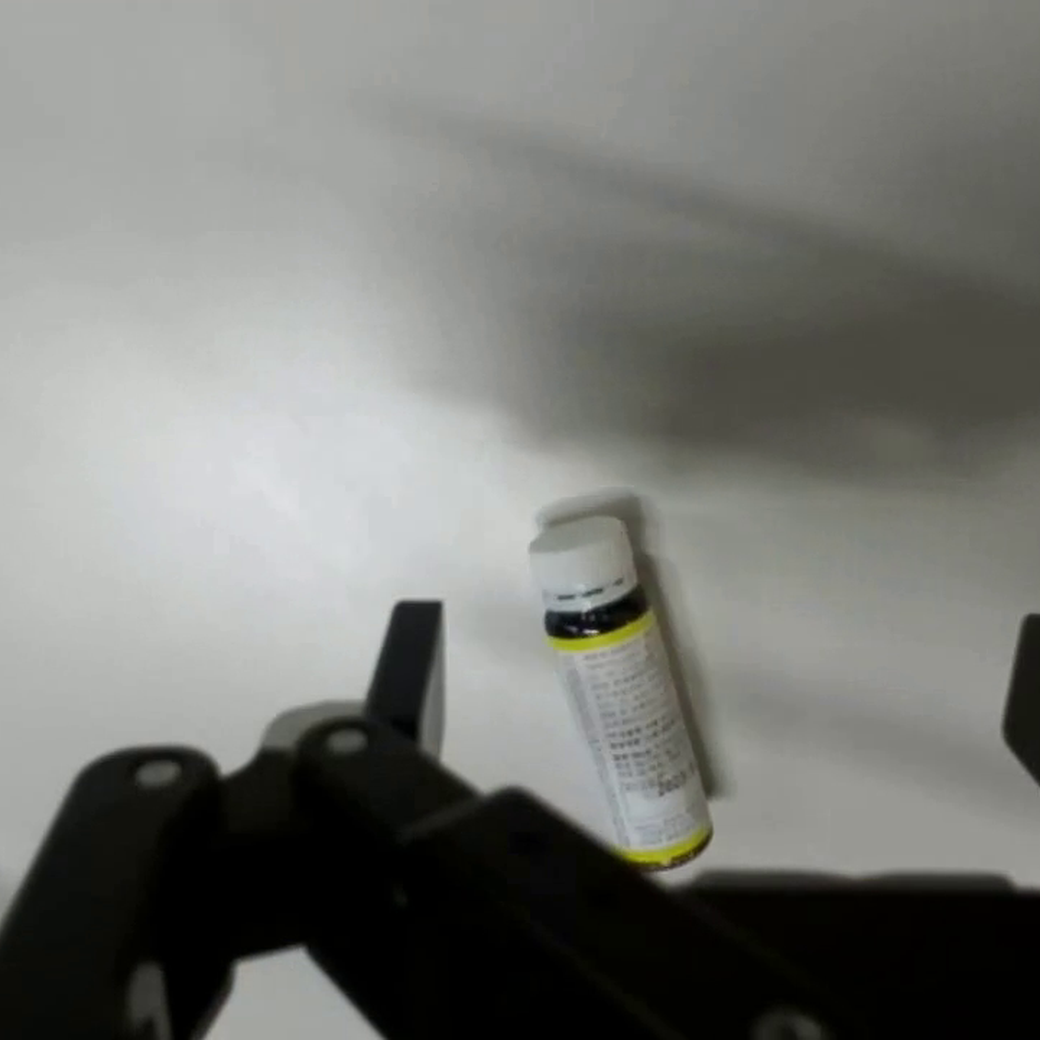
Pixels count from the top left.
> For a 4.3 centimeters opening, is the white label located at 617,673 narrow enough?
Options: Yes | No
Yes
